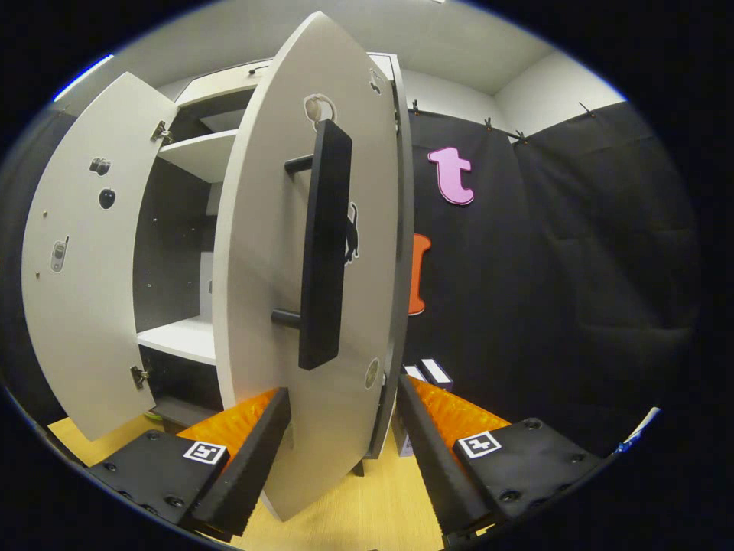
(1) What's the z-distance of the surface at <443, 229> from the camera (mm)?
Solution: 838 mm
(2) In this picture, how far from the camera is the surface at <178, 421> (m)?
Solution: 0.306 m
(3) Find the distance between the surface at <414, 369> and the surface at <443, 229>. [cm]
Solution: 54.1 cm
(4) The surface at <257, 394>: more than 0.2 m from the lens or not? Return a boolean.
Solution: false
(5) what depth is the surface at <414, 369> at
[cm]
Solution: 59.4 cm
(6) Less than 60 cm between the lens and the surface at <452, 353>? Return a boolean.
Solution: false
